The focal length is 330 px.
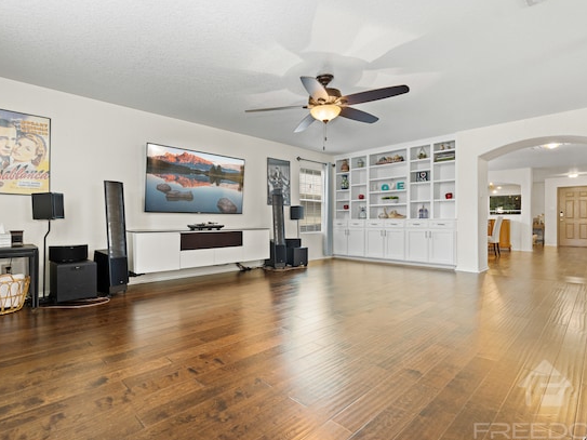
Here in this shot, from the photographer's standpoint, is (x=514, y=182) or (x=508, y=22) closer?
(x=508, y=22)

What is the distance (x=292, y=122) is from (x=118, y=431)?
16.4ft

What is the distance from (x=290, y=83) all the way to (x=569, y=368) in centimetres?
369

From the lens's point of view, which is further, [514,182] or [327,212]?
[514,182]

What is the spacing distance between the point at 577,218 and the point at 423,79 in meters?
11.7

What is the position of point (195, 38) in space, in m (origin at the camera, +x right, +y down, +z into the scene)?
(-0.92, -1.69, 2.99)

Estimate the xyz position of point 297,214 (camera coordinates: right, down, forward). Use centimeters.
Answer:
(9, -12, 716)

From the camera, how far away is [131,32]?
113 inches

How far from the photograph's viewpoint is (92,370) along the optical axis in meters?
2.06

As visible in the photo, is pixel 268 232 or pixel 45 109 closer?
pixel 45 109

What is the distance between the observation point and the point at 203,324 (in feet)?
9.90

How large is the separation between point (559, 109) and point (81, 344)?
22.5 ft

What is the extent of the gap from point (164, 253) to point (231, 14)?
3270mm

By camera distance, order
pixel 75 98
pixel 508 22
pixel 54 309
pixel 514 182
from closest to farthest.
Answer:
1. pixel 508 22
2. pixel 54 309
3. pixel 75 98
4. pixel 514 182

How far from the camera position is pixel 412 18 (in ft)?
9.01

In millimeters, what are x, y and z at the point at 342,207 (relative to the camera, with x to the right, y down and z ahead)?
(1281, -345, 8660)

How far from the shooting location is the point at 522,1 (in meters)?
2.58

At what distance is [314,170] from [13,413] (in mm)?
7236

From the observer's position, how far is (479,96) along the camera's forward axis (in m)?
4.56

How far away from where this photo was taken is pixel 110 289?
4066 millimetres

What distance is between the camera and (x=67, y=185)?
13.9 feet

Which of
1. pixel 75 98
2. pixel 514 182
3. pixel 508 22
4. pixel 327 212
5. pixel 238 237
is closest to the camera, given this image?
pixel 508 22

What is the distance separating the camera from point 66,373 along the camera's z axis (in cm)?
201
